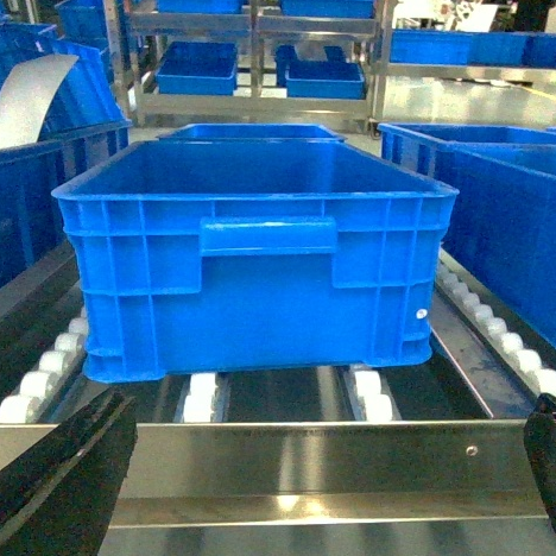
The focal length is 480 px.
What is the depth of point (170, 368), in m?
0.41
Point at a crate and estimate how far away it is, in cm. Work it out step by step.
Pixel: (259, 259)
Endpoints: (79, 258), (440, 238)
Apparent span = sqrt((440 - 79)^2 + (258 - 238)^2) = 362 px
Real span ≈ 28.9 cm
Distance from the camera = focal length * real span / apparent span = 480 * 28.9 / 362 = 38.3 cm
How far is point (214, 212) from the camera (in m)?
0.35
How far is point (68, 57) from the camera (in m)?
0.69
